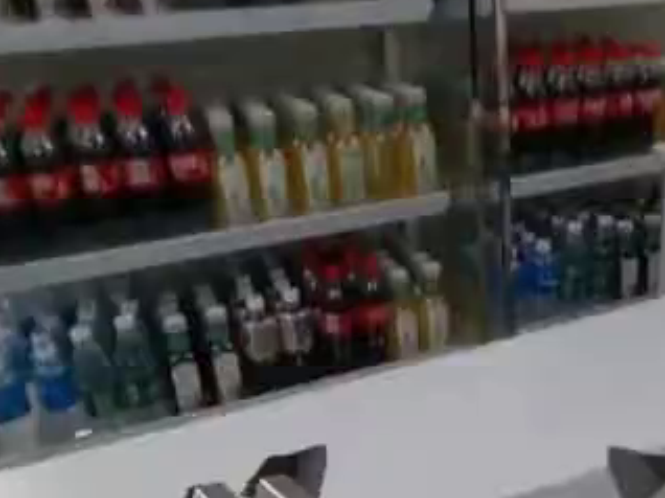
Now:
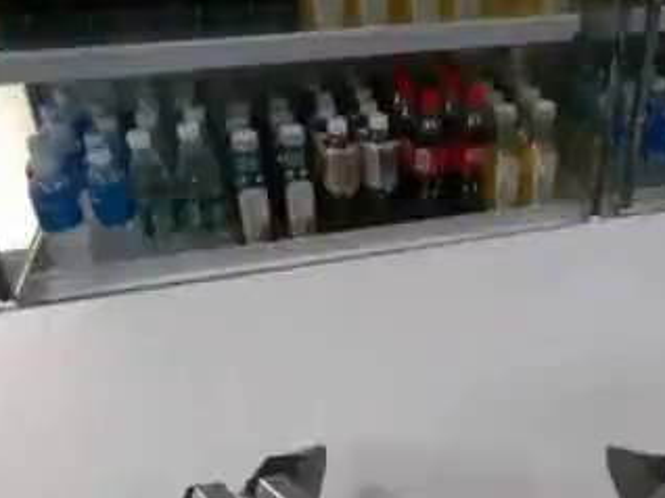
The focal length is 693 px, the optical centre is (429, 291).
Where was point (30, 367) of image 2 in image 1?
out of view
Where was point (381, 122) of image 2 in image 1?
[293, 295]
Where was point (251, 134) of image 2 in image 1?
[181, 318]
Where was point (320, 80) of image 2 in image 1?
[239, 266]
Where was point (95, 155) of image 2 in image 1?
[40, 351]
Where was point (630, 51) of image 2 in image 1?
[492, 215]
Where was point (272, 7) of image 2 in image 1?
[192, 214]
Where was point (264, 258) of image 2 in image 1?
[198, 424]
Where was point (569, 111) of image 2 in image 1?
[453, 269]
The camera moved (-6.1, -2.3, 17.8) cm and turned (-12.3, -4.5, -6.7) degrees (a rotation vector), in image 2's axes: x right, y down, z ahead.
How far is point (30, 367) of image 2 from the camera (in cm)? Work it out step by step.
Same point in image 1: out of view, so can't triangulate
Depth by eye ≈ 29.2 cm
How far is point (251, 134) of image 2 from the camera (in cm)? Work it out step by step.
Same point in image 1: (181, 318)
Lens distortion: small
With the camera's turn undone = (181, 318) rotated by (12.3, 4.5, 6.7) degrees = (244, 143)
Parallax in y = 143 - 134 = 9 px, too small to triangulate
Depth by eye ≈ 107.2 cm
